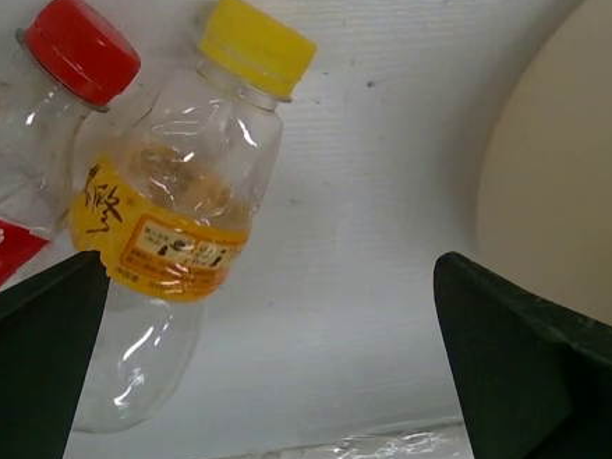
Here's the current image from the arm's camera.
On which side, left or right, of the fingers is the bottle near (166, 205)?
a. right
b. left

b

